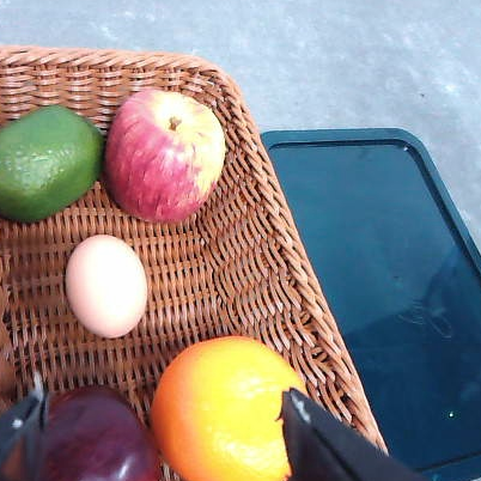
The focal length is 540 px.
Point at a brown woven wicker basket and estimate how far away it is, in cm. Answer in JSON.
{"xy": [230, 271], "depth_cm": 33.8}
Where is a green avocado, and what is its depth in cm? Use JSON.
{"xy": [41, 162], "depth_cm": 29.1}
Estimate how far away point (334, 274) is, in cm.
38.6
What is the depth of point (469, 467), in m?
0.340
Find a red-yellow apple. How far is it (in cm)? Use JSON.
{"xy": [166, 144], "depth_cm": 29.7}
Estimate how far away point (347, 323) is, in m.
0.370
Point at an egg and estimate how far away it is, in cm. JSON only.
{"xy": [104, 279], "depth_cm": 28.4}
